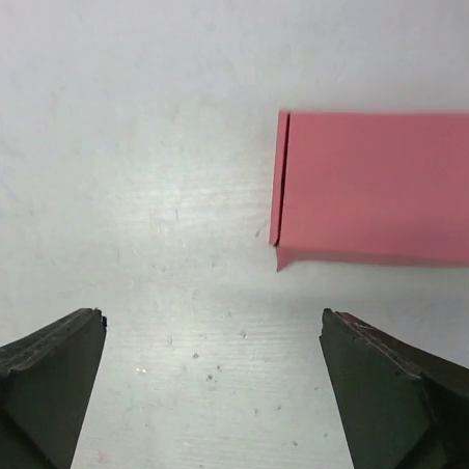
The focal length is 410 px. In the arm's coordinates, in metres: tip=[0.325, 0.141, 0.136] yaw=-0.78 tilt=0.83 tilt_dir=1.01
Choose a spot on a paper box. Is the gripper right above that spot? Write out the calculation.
Paper box: at (386, 189)
Spot straight below the gripper: (253, 263)
Offset right in the picture ~ 0.078 m
Offset up in the picture ~ 0.046 m
Picture right, in the arm's axes = (cos(yaw), sin(yaw)) = (cos(-0.78), sin(-0.78)) = (0.711, -0.703)
Picture up, in the arm's axes = (-sin(yaw), cos(yaw)) = (0.703, 0.711)
Move = offset right * picture right + offset up * picture up = 0.078 * (0.711, -0.703) + 0.046 * (0.703, 0.711) = (0.088, -0.022) m
Goal = tip + move = (0.325, 0.141) + (0.088, -0.022) = (0.413, 0.119) m
Distance to move = sqrt(0.088**2 + (-0.022)**2) = 0.091 m
Lined up (within 0.02 m)? 0.091 >= 0.02, so no
